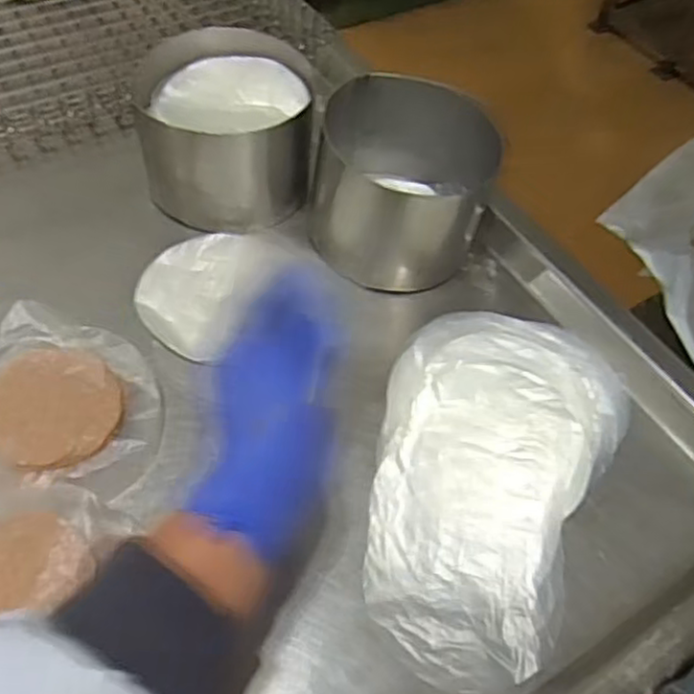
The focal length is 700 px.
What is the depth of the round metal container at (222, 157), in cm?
60.3
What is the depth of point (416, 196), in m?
0.533
